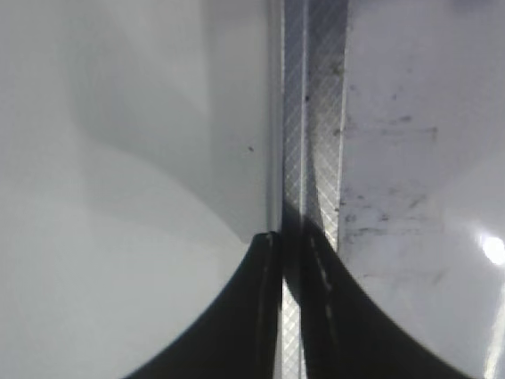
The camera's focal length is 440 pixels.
[request] How far must the arm move sideways so the gripper is aligned with the rail near [312, 111]? Answer in centimetres. Answer in a sentence.
[reply] It's 0.5 cm to the right.
[request] The rail near [312, 111]: how far above or below the gripper axis, as the wrist camera sees it? Answer in centimetres. Answer in a sentence.
[reply] Go 4.6 cm up.
